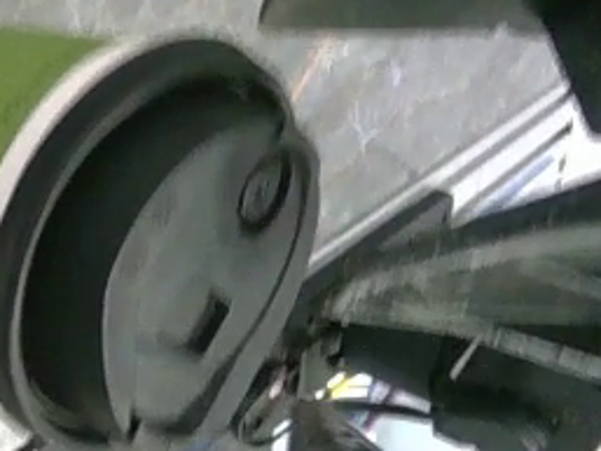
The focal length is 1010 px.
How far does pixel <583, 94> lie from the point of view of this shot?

26.5 centimetres

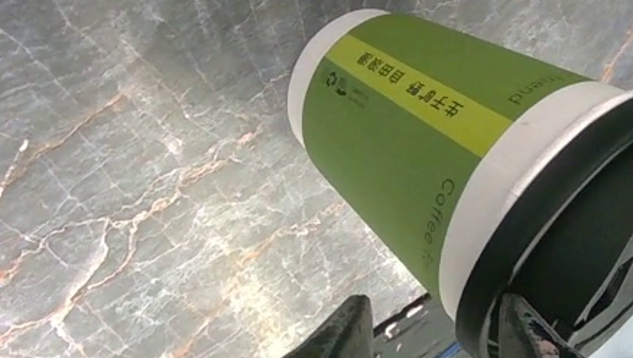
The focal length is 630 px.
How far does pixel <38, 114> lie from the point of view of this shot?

18.6 centimetres

